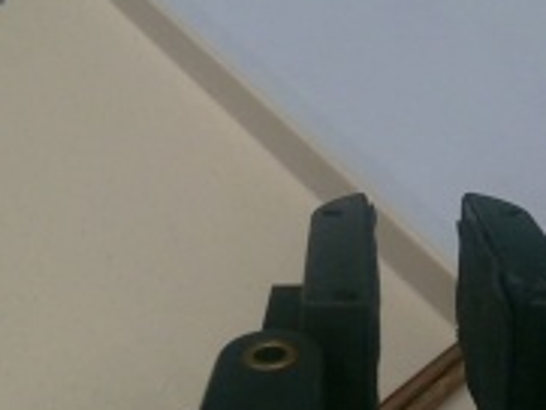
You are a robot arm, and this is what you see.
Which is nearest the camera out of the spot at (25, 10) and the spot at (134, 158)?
spot at (134, 158)

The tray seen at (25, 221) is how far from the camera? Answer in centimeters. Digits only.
20.7

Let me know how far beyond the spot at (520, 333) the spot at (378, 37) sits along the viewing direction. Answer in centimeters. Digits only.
18.5

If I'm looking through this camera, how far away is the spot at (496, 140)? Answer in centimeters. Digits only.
22.2

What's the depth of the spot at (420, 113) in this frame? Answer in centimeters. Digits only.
23.1

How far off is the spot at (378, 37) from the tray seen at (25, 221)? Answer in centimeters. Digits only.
14.4

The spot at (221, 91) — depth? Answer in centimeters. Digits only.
23.0

